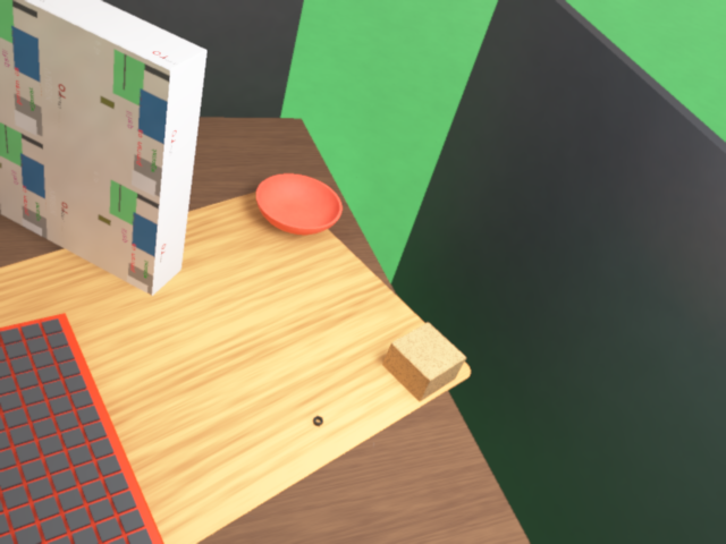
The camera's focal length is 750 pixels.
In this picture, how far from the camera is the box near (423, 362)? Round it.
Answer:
80 cm
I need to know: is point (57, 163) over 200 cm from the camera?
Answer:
no
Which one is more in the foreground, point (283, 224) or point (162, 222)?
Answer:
point (162, 222)
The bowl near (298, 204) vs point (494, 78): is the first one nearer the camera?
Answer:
yes
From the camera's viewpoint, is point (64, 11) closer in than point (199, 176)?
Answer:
yes
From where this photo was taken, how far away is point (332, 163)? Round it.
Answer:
254 cm
